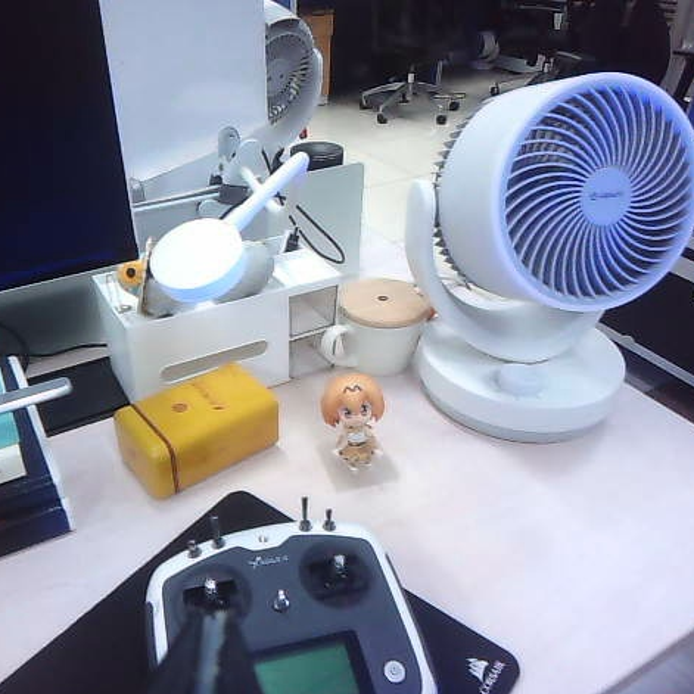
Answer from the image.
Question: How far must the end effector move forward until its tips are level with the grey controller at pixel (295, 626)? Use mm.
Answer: 231

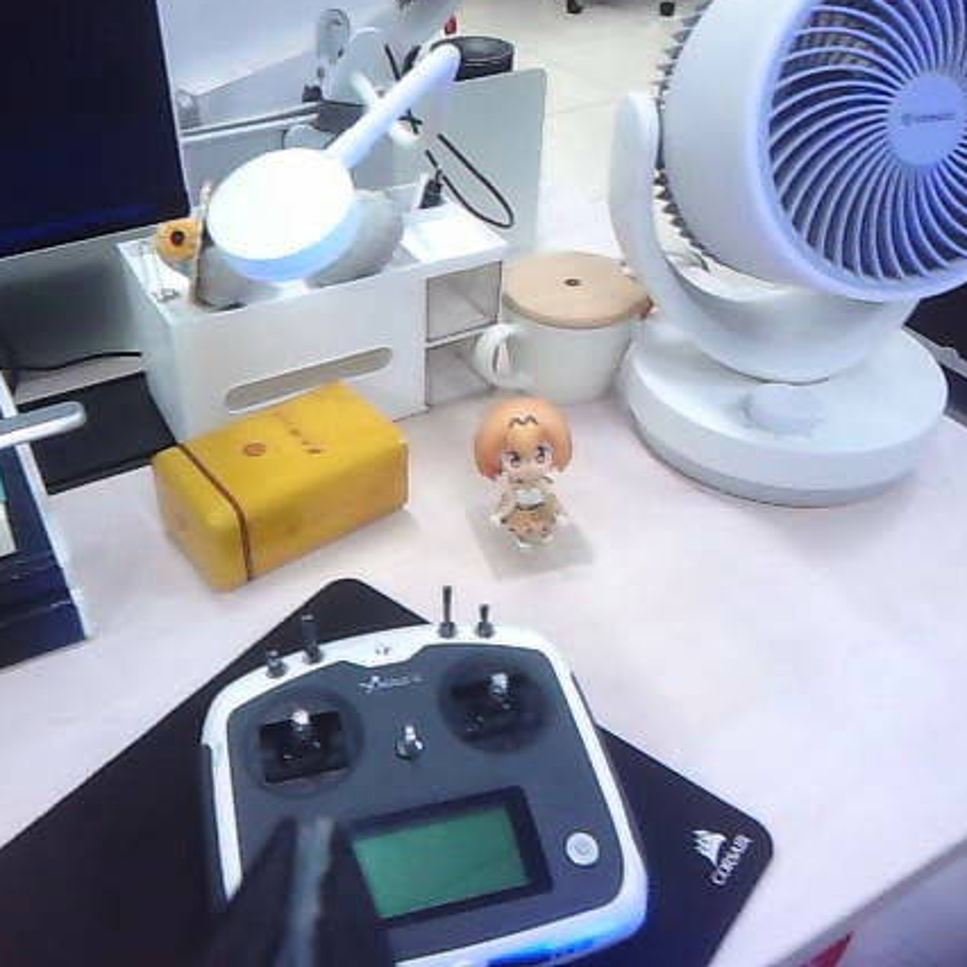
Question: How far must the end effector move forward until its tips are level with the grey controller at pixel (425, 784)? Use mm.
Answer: 243

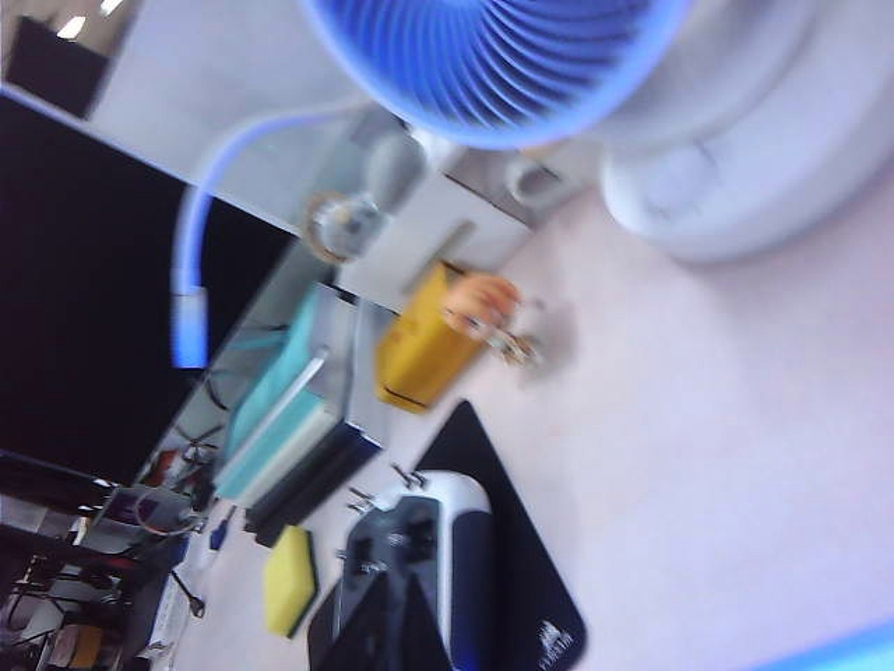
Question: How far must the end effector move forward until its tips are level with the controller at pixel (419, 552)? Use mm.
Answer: 242

